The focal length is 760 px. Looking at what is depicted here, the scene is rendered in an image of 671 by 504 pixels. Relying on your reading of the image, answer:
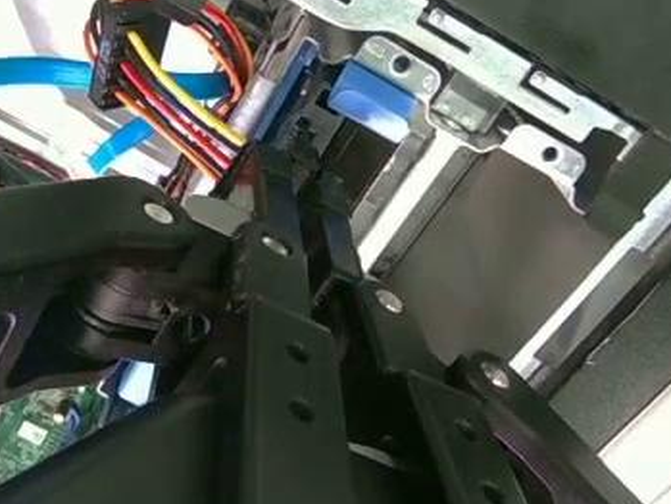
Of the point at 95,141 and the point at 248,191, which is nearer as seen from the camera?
the point at 248,191

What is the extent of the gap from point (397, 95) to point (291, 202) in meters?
0.035

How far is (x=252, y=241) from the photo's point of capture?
0.386 ft

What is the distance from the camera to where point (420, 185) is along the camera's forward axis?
16.8cm

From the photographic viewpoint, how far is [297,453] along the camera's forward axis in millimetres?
78

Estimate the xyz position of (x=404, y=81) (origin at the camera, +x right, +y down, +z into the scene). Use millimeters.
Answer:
(13, -34, 153)

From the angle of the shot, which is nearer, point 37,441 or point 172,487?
point 172,487

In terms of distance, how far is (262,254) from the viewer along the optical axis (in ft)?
0.381

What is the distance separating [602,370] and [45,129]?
0.247 metres

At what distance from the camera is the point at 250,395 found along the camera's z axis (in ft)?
0.270

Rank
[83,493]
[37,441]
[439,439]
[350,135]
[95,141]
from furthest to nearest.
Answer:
[37,441], [95,141], [350,135], [439,439], [83,493]

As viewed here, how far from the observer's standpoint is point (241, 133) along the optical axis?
0.536ft

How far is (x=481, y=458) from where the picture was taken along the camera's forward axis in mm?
96

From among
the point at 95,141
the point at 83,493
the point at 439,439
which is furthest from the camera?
the point at 95,141

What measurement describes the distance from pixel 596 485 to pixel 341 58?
90 millimetres

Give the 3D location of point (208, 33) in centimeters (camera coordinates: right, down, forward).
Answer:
(-3.4, -5.9, 20.1)

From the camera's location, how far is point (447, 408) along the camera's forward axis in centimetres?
10.4

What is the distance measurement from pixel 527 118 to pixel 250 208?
6.2 centimetres

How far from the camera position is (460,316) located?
25.8 centimetres

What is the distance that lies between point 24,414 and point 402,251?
205 mm

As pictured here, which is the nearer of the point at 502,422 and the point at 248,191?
the point at 502,422

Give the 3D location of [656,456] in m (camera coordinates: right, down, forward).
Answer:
(0.162, 0.104, 0.410)
